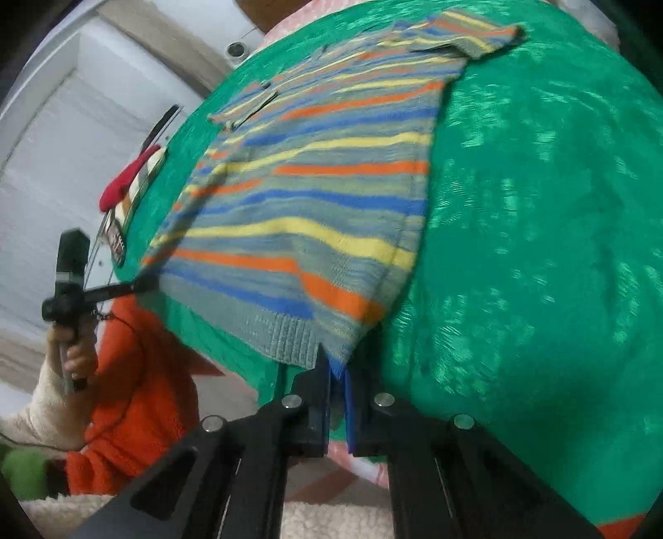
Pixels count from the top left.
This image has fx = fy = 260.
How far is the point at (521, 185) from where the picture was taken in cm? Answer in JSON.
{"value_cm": 11.7}

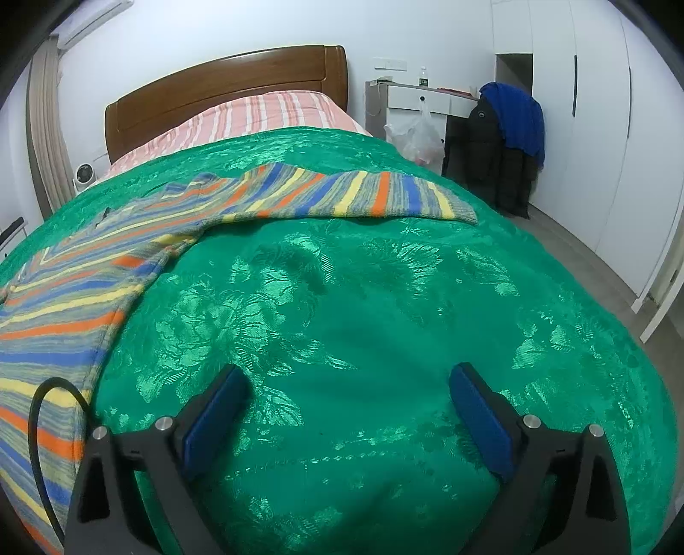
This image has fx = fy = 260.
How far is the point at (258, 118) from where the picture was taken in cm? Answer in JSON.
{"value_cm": 112.3}

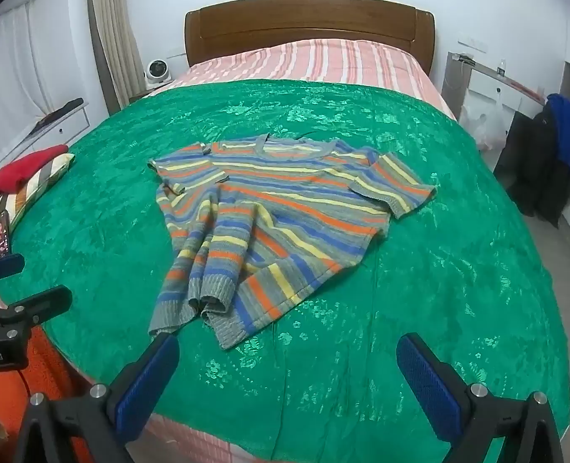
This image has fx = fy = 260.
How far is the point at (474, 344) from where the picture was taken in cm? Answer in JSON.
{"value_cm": 21.5}

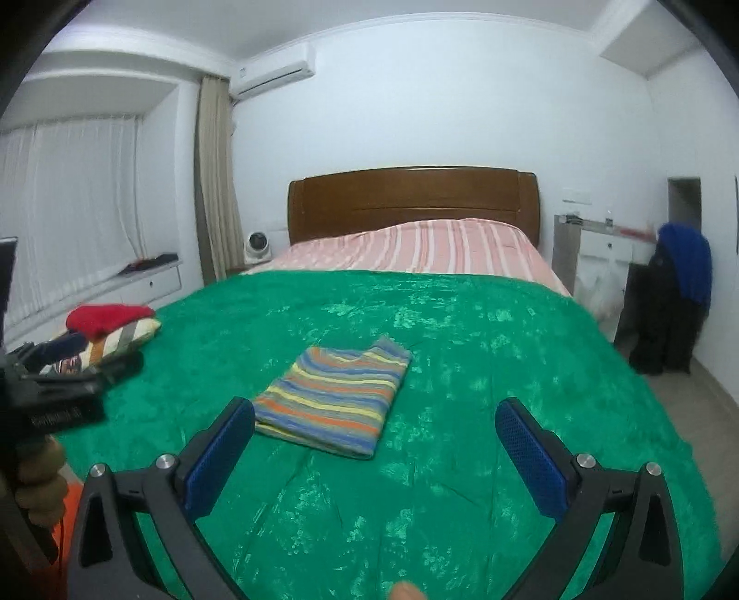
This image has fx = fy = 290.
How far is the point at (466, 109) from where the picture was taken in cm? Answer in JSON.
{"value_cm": 153.4}

